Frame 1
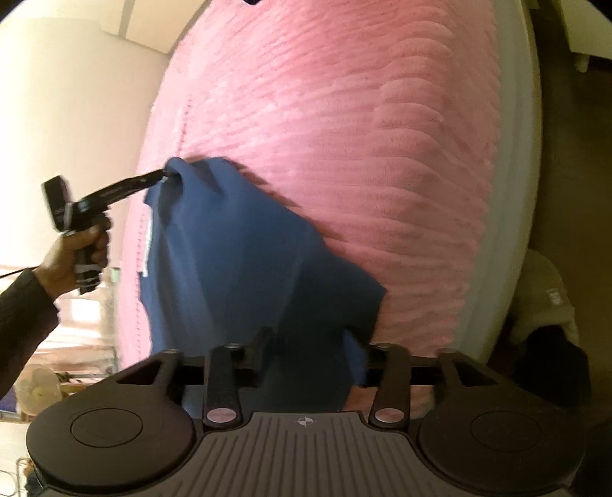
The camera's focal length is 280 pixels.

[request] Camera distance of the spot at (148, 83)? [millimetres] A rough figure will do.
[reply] 1129 mm
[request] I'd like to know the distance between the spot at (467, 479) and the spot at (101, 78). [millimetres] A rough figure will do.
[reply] 1713 mm
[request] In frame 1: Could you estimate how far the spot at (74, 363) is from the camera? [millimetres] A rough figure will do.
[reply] 1812 mm
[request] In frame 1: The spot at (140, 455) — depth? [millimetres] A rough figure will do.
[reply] 40 mm
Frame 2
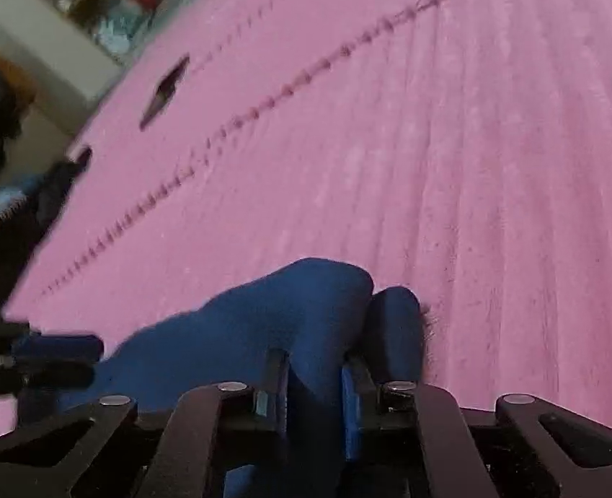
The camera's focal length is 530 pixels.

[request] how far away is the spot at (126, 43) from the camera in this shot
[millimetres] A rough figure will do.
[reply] 2256 mm
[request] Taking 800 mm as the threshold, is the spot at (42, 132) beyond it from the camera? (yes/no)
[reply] yes
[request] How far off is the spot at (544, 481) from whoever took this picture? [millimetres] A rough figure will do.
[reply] 65 mm
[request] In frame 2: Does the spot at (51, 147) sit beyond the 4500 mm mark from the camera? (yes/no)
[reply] no
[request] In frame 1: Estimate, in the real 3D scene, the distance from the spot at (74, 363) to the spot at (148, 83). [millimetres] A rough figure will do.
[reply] 2279 mm
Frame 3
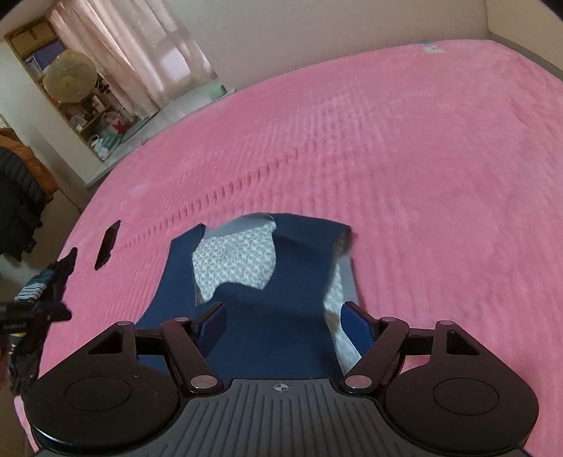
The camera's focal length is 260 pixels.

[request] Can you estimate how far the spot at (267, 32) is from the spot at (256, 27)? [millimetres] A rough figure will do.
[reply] 50 mm
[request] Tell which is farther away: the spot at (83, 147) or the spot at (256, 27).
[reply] the spot at (83, 147)
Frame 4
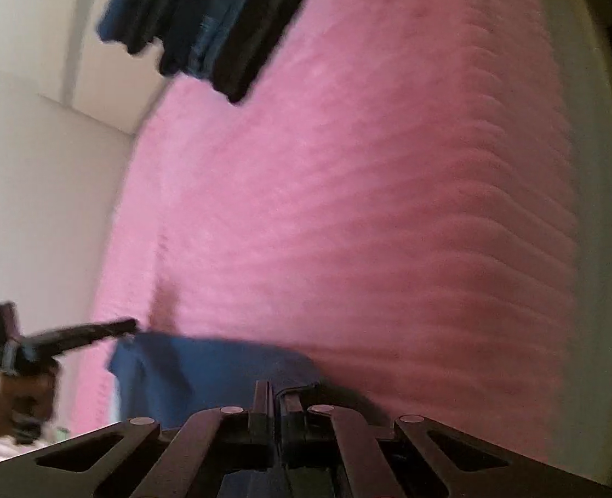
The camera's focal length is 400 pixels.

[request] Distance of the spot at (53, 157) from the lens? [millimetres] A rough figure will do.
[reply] 1327 mm
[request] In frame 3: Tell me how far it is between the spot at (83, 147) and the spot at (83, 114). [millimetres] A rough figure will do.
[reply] 372 mm
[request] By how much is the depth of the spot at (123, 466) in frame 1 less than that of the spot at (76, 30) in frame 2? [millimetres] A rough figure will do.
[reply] 2082 mm
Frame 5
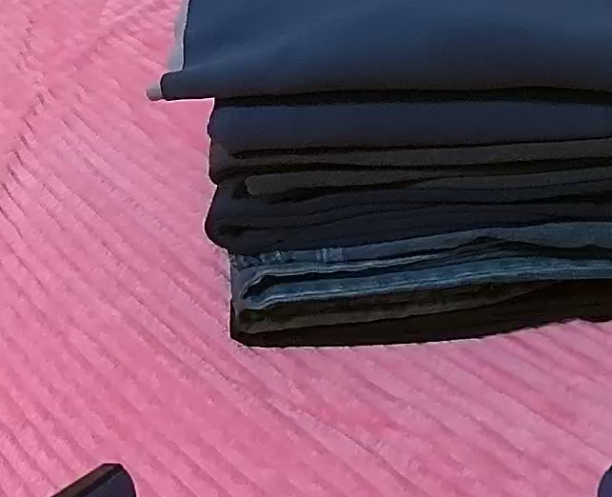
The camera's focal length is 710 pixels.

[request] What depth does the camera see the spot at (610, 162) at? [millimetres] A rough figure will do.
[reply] 428 mm
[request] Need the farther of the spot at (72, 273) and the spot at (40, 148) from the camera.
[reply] the spot at (40, 148)
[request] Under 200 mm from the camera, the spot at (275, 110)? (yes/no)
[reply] no
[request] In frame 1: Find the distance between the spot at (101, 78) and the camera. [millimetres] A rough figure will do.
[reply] 945 mm
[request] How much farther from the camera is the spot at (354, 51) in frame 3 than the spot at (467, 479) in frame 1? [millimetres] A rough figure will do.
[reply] 774 mm
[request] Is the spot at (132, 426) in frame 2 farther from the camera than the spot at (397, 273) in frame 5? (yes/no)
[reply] no
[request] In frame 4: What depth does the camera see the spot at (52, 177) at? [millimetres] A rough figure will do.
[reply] 1321 mm
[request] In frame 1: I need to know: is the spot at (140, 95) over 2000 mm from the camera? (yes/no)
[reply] no
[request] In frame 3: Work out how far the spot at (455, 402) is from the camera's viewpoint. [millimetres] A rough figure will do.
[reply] 43 mm
